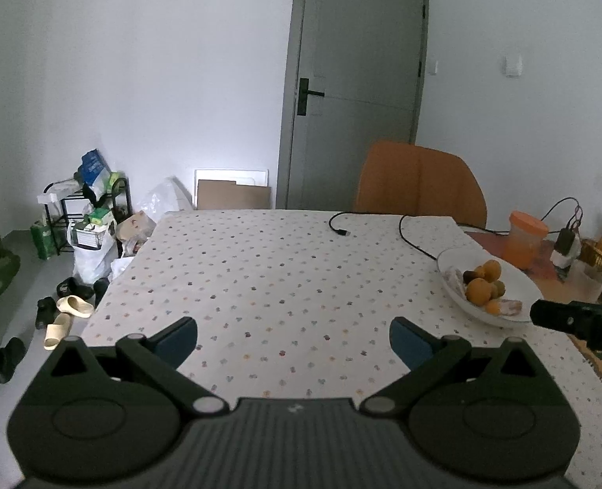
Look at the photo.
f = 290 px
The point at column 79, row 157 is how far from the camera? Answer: about 1.500 metres
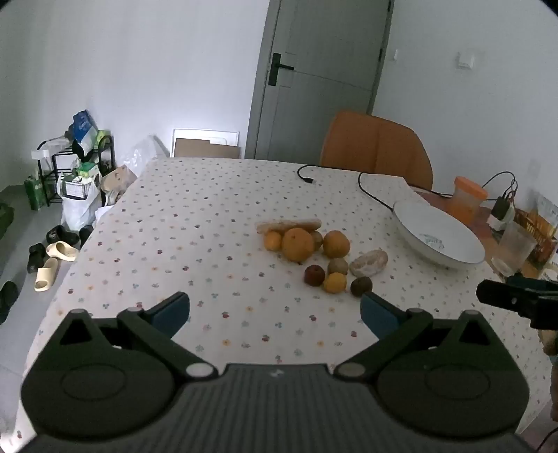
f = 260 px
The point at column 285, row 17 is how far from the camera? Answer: about 1.252 metres
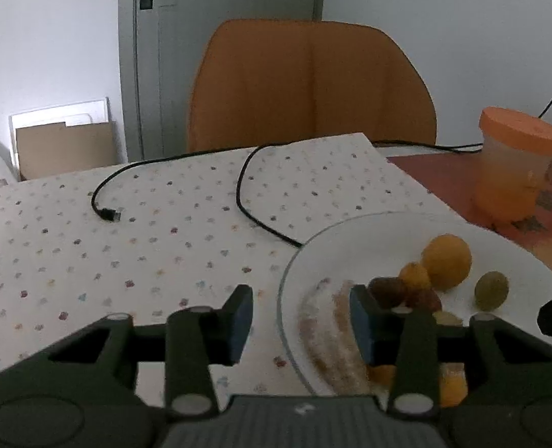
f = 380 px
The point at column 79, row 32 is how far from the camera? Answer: about 1.221 metres
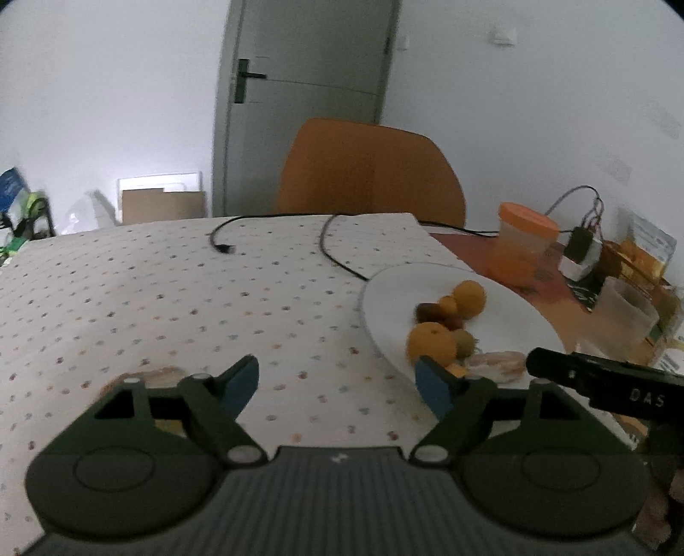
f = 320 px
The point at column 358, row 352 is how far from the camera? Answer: about 0.265 metres
